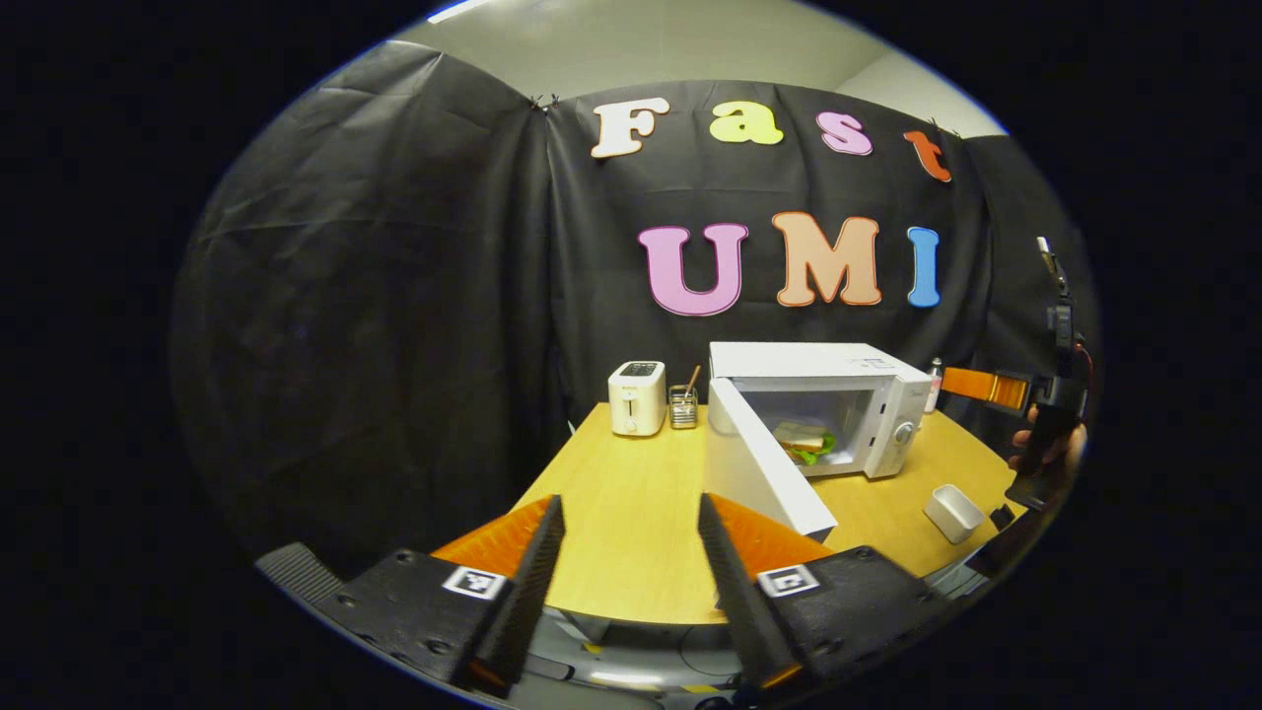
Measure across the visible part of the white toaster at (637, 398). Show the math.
Real span ≈ 13.1 cm
Edge pixels: (610, 400), (665, 397)
Span in the image = sqrt((665 - 610)^2 + (400 - 397)^2) = 55 px
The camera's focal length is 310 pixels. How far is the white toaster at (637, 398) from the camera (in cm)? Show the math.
Depth = focal length * real span / span in the image = 310 * 13.1 / 55 = 73.8 cm
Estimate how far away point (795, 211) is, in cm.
72.4
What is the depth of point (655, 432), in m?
0.752
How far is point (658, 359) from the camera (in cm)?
95.2
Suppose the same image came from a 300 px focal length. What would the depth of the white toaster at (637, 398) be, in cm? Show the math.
Depth = focal length * real span / span in the image = 300 * 13.1 / 55 = 71.5 cm
